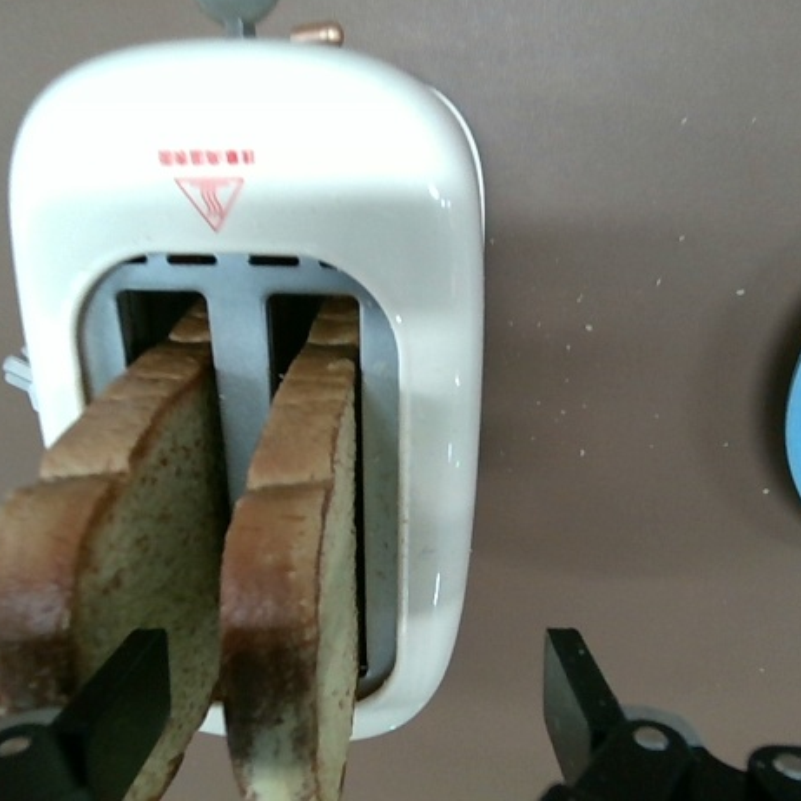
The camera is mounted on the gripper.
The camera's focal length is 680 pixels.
<question>I need the offset from my fingertips to the bread slice located at <103, 549> along my own left/right, up/down and forward/back axes. Tell me briefly.</question>
<answer>It's 5.2 cm to the left, 3.1 cm up and 2.0 cm back.</answer>
